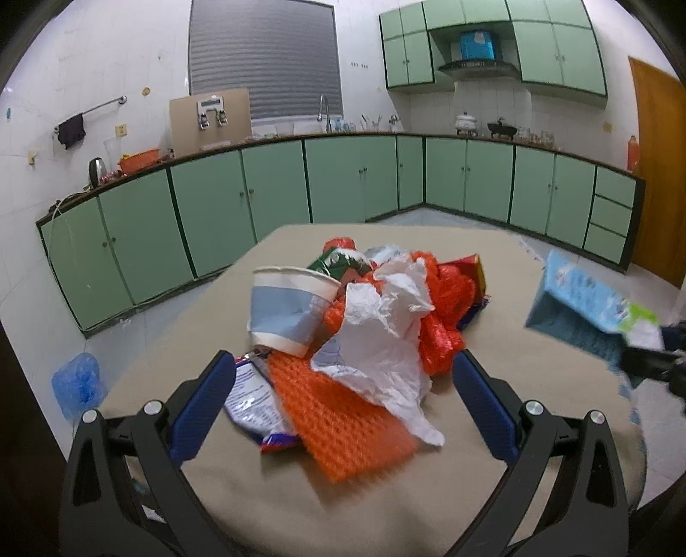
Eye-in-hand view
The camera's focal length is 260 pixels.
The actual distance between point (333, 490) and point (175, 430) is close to 131 mm.
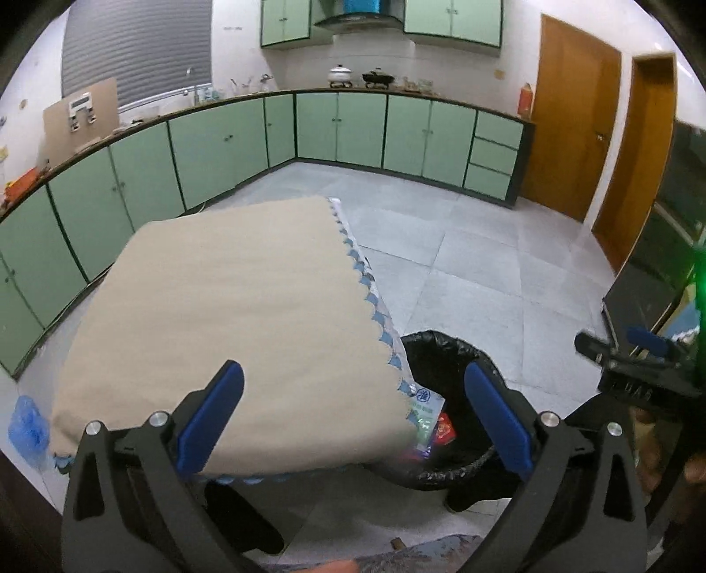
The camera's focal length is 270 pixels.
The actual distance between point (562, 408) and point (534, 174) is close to 2338 mm.
